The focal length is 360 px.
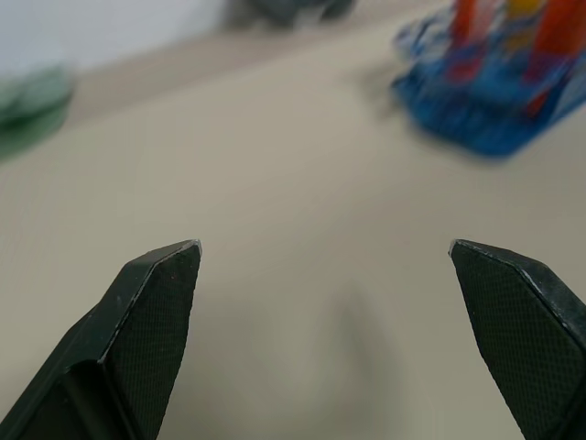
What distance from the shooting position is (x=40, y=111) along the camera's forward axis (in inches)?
15.81

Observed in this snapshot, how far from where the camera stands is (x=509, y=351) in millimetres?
75

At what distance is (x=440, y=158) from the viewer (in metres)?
0.245

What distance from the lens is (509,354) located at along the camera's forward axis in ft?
0.247

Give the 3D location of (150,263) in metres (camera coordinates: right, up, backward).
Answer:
(-0.029, -0.009, -0.073)

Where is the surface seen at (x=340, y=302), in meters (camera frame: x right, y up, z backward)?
(0.021, -0.036, -0.159)

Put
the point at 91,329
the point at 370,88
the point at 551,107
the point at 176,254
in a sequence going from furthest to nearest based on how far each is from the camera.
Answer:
the point at 370,88
the point at 551,107
the point at 176,254
the point at 91,329

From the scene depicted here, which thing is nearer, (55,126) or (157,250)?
(157,250)

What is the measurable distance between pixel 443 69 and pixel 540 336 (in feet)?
0.730

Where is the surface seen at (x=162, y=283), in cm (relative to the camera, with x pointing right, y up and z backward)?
(-2.7, -1.3, -7.5)

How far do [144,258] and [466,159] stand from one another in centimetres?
22.5

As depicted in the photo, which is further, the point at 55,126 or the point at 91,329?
the point at 55,126

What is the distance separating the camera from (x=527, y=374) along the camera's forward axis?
6.9cm

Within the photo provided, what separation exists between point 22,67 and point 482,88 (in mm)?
526

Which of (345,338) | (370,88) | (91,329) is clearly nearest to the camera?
(91,329)

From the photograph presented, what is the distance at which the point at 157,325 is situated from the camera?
0.071 m

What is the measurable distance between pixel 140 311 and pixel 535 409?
0.247 feet

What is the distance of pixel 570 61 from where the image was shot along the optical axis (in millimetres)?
218

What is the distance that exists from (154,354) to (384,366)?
0.285 feet

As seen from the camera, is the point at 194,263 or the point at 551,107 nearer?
the point at 194,263

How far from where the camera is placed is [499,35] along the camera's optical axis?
0.263 m

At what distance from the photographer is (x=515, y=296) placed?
73mm
